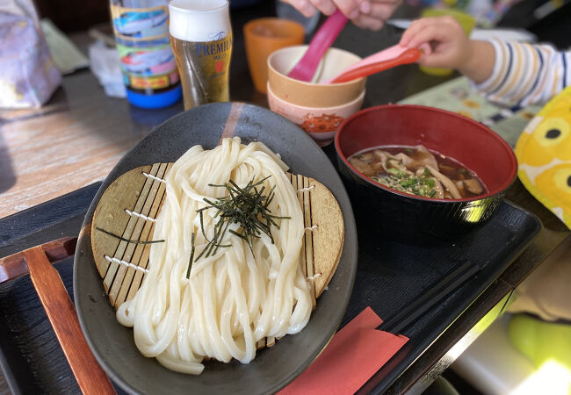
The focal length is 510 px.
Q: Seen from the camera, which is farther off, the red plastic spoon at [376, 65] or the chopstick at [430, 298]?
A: Looks like the red plastic spoon.
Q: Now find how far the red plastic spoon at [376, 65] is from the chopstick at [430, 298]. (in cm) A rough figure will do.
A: It comes to 23 cm.
